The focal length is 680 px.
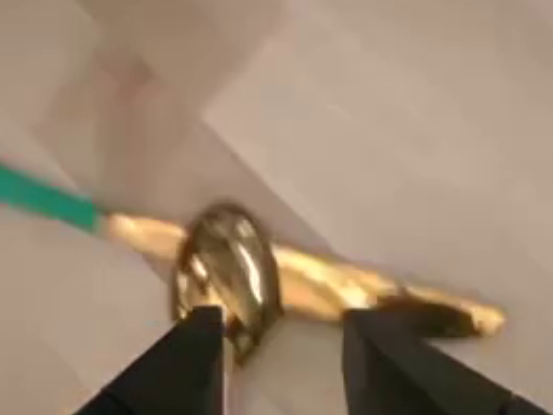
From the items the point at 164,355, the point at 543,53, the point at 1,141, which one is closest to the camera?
the point at 164,355

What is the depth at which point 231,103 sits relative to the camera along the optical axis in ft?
0.77

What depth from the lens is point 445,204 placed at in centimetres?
21.5

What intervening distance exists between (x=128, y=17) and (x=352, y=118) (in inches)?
3.55

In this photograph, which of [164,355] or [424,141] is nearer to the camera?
[164,355]

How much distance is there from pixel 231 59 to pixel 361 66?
0.145ft

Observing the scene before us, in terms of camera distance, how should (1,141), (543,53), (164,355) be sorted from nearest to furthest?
1. (164,355)
2. (543,53)
3. (1,141)

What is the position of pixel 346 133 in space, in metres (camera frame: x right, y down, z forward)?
(0.022, -0.024, 0.224)

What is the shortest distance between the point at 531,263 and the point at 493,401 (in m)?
0.14

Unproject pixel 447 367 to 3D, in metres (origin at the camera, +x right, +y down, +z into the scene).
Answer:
(0.020, 0.019, 0.083)

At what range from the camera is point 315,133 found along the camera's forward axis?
8.89 inches

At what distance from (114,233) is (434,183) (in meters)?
0.11

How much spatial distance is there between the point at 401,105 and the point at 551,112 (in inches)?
1.73

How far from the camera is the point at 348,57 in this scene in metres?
0.23

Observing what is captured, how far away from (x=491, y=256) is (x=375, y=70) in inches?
2.70

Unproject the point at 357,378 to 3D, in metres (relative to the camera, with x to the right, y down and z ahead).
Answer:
(0.011, 0.024, 0.099)

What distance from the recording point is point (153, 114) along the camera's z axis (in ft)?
0.78

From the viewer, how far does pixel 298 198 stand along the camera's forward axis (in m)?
0.22

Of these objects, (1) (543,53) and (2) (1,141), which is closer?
(1) (543,53)

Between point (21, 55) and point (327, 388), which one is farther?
point (21, 55)

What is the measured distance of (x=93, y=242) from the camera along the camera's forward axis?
0.781ft

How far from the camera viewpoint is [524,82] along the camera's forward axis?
21.4 cm

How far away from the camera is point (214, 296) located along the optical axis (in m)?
0.22
